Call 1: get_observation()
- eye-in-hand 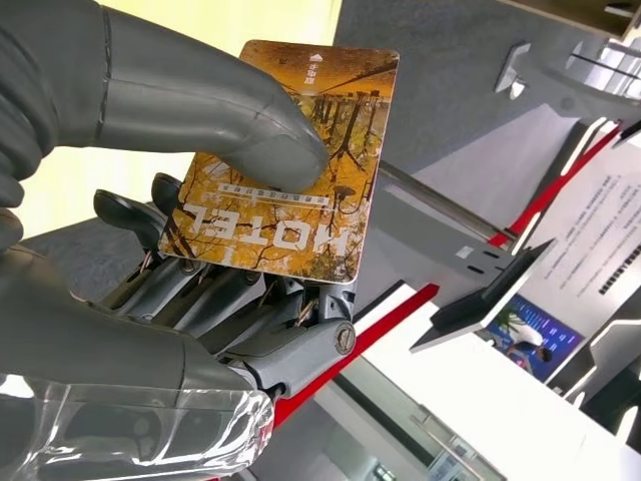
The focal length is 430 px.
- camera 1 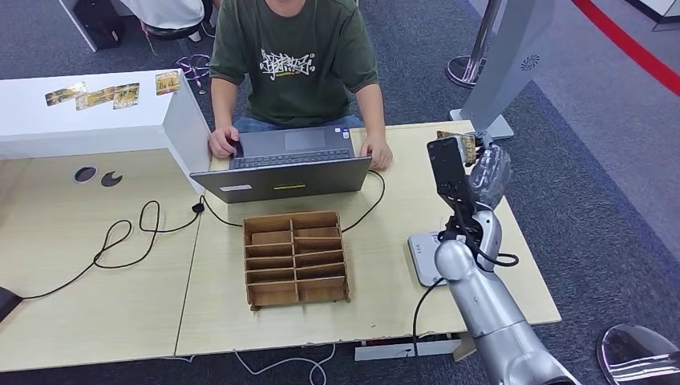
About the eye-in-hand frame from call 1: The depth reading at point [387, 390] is 3.3 m.
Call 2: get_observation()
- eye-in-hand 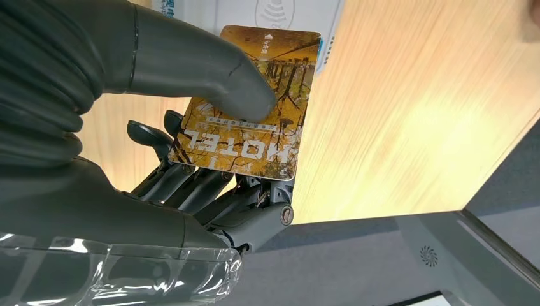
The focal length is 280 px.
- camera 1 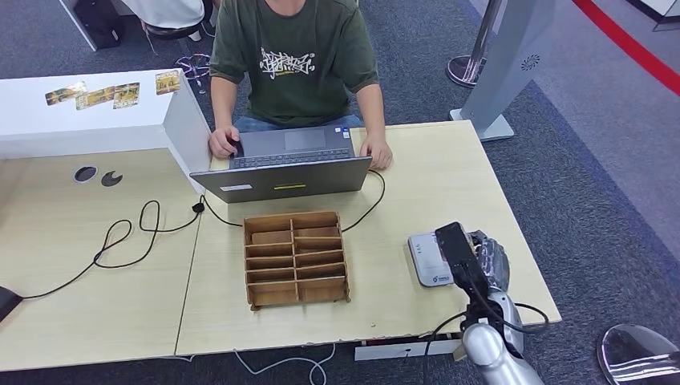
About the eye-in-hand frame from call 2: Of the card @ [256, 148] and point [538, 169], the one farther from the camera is point [538, 169].
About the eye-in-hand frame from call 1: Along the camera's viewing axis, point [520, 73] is 3.1 m out.
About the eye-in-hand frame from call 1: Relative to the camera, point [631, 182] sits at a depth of 5.6 m.
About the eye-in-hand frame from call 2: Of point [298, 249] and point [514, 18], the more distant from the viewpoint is point [298, 249].
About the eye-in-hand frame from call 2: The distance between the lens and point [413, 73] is 0.3 m.
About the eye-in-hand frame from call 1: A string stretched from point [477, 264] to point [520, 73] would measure 2.4 m.
